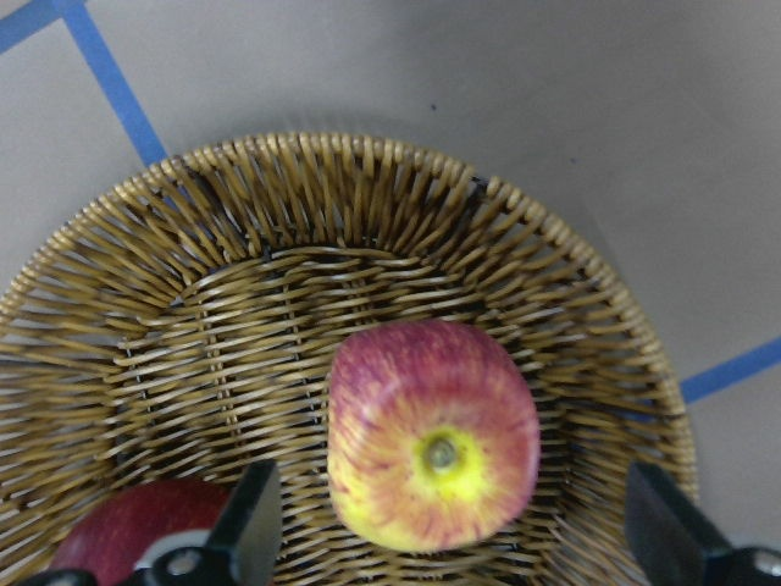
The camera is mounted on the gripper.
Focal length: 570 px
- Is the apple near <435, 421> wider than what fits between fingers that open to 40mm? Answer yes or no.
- Yes.
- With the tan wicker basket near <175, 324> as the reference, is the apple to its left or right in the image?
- Right.
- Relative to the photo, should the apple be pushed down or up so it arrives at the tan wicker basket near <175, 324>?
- Up.
